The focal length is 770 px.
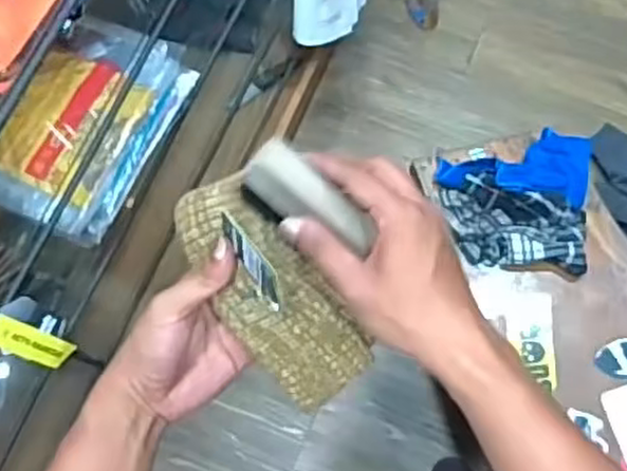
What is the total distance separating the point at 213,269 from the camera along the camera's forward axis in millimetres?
520

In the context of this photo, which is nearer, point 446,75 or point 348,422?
point 348,422

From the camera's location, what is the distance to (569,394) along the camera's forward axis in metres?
1.024

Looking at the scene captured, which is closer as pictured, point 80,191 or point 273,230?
point 273,230

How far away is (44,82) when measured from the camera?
102.7 centimetres

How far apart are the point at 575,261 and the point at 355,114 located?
0.750m

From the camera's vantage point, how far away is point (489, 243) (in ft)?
3.526

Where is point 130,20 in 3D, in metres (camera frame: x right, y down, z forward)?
(-0.285, -0.337, 1.214)

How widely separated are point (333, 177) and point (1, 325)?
54.2 cm

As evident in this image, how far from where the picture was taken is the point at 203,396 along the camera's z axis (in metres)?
0.549

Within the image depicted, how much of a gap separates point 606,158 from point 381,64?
0.522 metres

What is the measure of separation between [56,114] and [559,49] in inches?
45.30

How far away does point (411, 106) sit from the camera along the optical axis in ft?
5.296

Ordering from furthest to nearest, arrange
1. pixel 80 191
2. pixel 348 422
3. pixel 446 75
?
1. pixel 446 75
2. pixel 348 422
3. pixel 80 191

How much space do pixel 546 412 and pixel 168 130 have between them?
0.782 metres

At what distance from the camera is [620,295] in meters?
1.064

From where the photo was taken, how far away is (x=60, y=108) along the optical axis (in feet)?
3.376

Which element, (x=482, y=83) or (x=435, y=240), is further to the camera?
(x=482, y=83)

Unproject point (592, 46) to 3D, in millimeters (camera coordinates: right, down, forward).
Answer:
(638, -431, 1714)

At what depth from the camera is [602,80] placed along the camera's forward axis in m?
1.664

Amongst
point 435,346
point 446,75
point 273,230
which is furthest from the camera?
point 446,75

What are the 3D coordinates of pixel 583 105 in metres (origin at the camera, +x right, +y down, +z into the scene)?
(0.602, -0.291, 1.677)

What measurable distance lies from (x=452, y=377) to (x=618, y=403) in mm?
682
